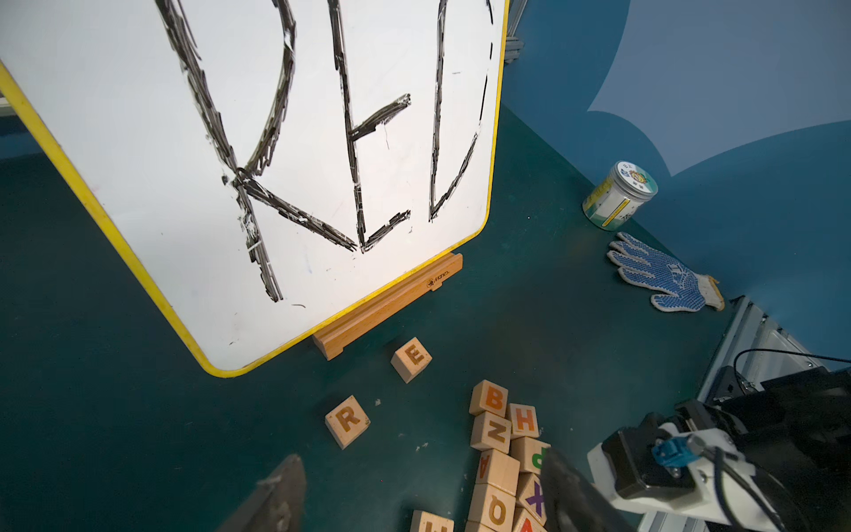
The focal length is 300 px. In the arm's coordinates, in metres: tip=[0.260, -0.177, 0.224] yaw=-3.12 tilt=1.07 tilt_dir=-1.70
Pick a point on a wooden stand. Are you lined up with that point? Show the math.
Wooden stand: at (353, 326)
Where the gripper would land if it went straight down: (359, 477)
Error right in the image ≈ -0.023 m
Error up in the image ≈ 0.110 m
Image right, in the arm's axes = (cos(yaw), sin(yaw)) = (cos(-3.12), sin(-3.12)) = (-1.000, -0.022)
Image up, in the arm's axes = (-sin(yaw), cos(yaw)) = (0.022, -1.000)
Move = error right × image right + error up × image up = -0.023 × (-1.000, -0.022) + 0.110 × (0.022, -1.000) = (0.025, -0.109) m
Goal = tip + move = (0.260, -0.177) + (0.025, -0.109) = (0.285, -0.286) m
Distance to move = √(0.025² + (-0.109)²) = 0.112 m
Lined up (within 0.02 m)? 0.112 ≥ 0.02, so no
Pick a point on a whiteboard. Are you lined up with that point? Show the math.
Whiteboard: at (270, 141)
Where the gripper would land if it went straight down: (359, 477)
Error right in the image ≈ -0.089 m
Error up in the image ≈ 0.164 m
Image right, in the arm's axes = (cos(yaw), sin(yaw)) = (cos(-3.12), sin(-3.12)) = (-1.000, -0.022)
Image up, in the arm's axes = (-sin(yaw), cos(yaw)) = (0.022, -1.000)
Move = error right × image right + error up × image up = -0.089 × (-1.000, -0.022) + 0.164 × (0.022, -1.000) = (0.093, -0.162) m
Goal = tip + move = (0.260, -0.177) + (0.093, -0.162) = (0.353, -0.339) m
Distance to move = √(0.093² + (-0.162)²) = 0.187 m
Lined up (within 0.02 m)? 0.187 ≥ 0.02, so no
